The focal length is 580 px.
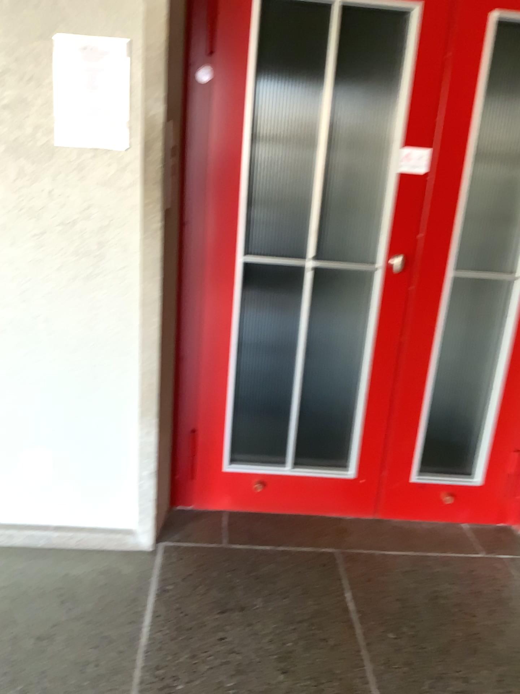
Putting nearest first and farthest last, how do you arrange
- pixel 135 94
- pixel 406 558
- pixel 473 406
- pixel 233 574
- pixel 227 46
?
pixel 135 94 → pixel 227 46 → pixel 233 574 → pixel 406 558 → pixel 473 406

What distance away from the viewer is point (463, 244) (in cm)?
220

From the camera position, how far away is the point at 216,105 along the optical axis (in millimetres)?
1984

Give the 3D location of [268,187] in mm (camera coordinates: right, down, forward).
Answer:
(26, -577, 2127)

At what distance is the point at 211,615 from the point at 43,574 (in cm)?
60

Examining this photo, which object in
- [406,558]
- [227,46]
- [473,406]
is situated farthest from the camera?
[473,406]

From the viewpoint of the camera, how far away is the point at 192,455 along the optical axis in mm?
2369

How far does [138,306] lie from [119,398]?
0.34 meters

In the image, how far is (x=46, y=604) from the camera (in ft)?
6.13

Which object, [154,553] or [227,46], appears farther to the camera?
[154,553]

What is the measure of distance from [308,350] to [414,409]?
502 mm

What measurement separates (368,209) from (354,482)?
1118mm

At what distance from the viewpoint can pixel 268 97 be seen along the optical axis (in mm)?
4031

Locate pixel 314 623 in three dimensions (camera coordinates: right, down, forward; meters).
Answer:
(0.17, 0.90, 1.88)

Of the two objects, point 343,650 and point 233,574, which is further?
point 233,574

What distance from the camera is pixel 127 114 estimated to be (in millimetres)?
1755

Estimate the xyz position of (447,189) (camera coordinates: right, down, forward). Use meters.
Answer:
(0.67, -0.56, 2.09)

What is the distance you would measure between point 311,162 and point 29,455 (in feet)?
4.78

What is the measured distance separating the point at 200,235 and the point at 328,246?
0.47 m

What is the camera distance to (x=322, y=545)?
7.49ft

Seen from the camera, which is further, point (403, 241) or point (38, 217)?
point (403, 241)

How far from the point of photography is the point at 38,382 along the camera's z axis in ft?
6.56

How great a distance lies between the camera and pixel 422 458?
96.6 inches
